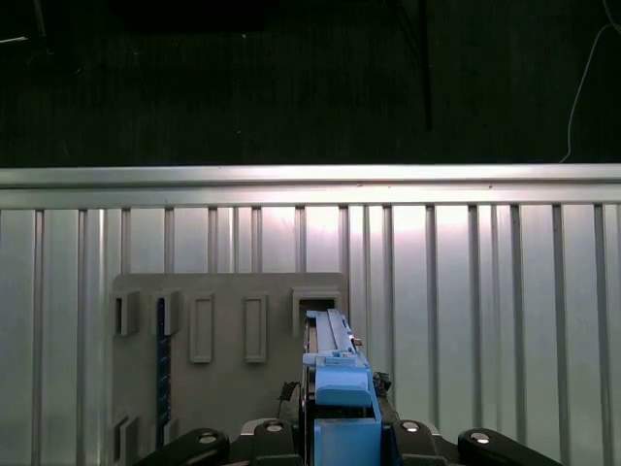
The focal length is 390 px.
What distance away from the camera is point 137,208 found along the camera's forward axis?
13.63 inches

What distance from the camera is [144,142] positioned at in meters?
1.162

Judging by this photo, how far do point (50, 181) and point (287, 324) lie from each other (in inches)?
9.86

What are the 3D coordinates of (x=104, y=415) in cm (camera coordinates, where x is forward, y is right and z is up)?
(33.8, -18.4, -15.8)

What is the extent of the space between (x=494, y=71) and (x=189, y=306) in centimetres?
123.5

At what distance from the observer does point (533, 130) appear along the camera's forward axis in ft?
3.867

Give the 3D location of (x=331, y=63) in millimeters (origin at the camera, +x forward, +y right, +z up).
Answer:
(1177, 63, 536)

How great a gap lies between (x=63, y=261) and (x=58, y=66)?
1.138m

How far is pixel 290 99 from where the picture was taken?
46.07 inches

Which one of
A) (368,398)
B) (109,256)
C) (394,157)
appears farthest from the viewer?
(394,157)

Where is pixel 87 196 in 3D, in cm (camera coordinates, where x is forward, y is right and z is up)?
(34.6, -20.2, 3.7)

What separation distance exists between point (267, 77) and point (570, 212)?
1017 mm

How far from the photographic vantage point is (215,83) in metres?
1.172

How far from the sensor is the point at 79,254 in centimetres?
34.3

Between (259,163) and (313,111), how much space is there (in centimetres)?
23.0

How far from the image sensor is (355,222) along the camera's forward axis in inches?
13.77

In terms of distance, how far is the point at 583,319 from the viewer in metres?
0.348

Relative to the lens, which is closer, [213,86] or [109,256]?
[109,256]

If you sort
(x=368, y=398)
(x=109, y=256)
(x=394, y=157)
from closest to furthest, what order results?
(x=368, y=398) < (x=109, y=256) < (x=394, y=157)

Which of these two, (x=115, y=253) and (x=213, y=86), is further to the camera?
(x=213, y=86)

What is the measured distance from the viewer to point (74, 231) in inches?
13.52

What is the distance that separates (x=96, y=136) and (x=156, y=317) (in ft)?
3.489

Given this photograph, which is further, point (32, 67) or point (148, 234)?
point (32, 67)
